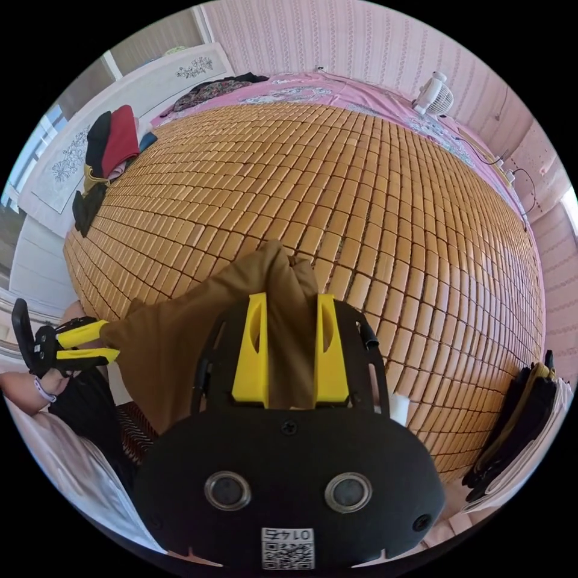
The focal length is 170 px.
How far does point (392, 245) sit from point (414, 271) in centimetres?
4.1

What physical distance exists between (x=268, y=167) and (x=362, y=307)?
255mm

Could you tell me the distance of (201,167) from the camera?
0.245 m

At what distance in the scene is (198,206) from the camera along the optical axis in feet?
0.710

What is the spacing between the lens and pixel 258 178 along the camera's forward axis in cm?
22.3

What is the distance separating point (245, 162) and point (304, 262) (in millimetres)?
229

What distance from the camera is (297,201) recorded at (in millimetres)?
204

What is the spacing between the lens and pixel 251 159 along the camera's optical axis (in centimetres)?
23.7

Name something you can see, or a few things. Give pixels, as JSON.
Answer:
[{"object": "brown long sleeve", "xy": [180, 331]}]

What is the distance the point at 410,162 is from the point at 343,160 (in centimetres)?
15.6

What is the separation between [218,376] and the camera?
0.064 m

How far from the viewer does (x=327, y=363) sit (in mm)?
70

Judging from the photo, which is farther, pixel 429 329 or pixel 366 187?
pixel 366 187

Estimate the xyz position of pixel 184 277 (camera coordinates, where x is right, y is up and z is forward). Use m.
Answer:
(-0.135, 0.022, 0.189)

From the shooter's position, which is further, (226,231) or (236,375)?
(226,231)

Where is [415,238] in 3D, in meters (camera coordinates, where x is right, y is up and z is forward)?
(0.166, 0.075, 0.181)

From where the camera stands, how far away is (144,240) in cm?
21.0
